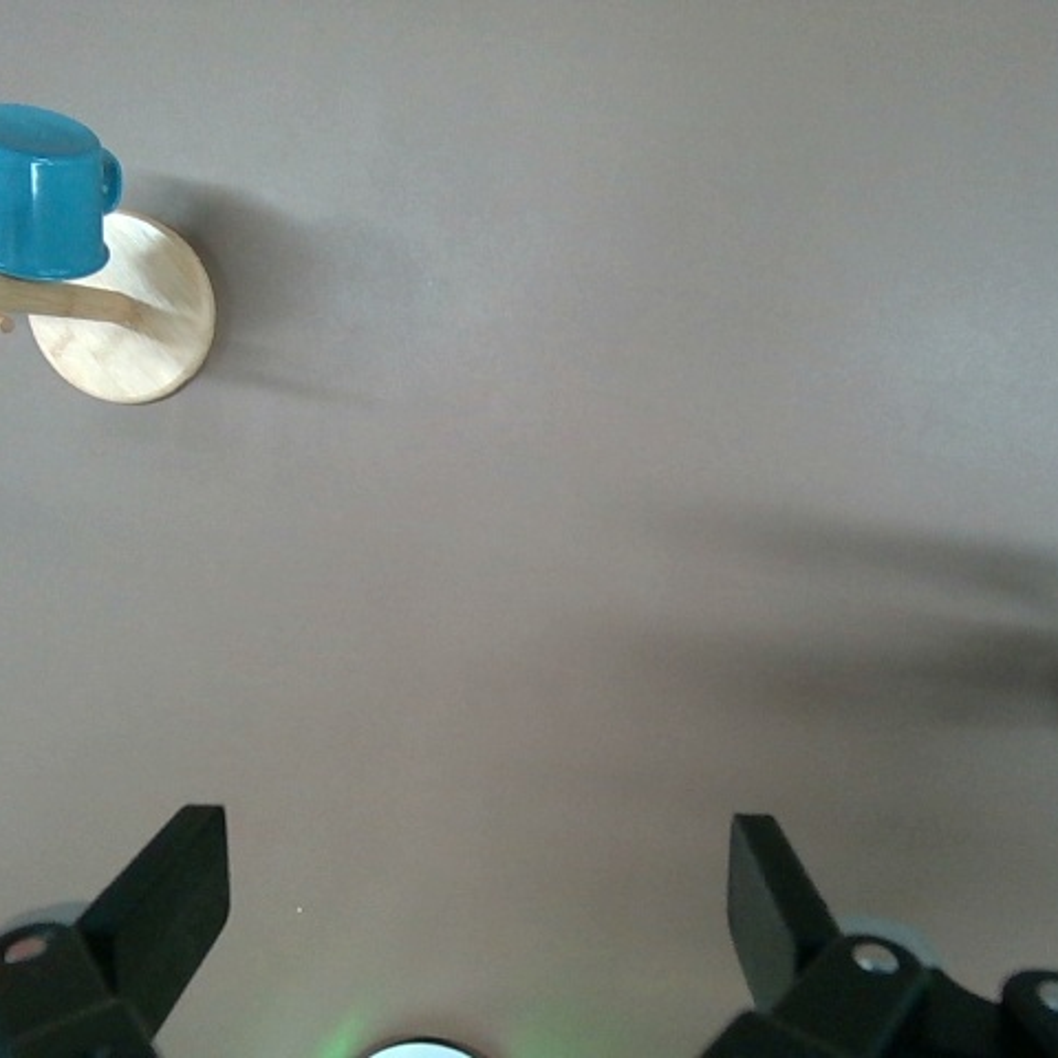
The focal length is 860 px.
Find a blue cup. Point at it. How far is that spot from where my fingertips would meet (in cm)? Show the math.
Where the fingertips would meet: pixel (480, 861), depth ≈ 16.4 cm
Blue cup: pixel (38, 175), depth ≈ 43.7 cm
Forward = object depth − fingertip depth = 43.7 − 16.4 = 27.3 cm
Right of the fingertips ≈ -24.5 cm
Down from the fingertips ≈ -25.0 cm
Straight-line distance = √(forward² + right² + down²) = √(27.3² + (-24.5)² + (-25.0)²) = 44.4 cm
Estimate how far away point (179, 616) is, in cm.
64.8
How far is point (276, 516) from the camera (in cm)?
63.0
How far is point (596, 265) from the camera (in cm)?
58.8
